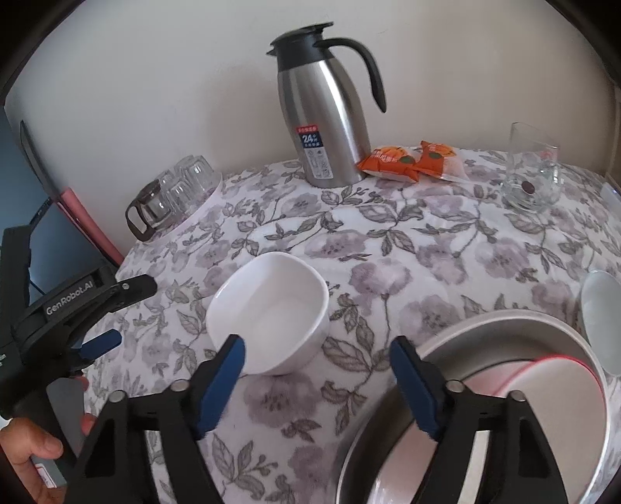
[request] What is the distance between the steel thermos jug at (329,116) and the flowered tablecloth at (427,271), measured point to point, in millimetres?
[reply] Just about 251 mm.
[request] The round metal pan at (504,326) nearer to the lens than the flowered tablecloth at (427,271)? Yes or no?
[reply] Yes
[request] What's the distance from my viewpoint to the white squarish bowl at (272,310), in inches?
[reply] The camera is 10.5 in from the white squarish bowl at (272,310).
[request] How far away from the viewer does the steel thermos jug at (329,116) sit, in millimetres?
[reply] Approximately 291 mm.
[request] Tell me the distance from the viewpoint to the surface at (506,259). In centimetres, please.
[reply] 21.2 cm, roughly.
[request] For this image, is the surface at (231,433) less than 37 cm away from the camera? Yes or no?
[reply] Yes
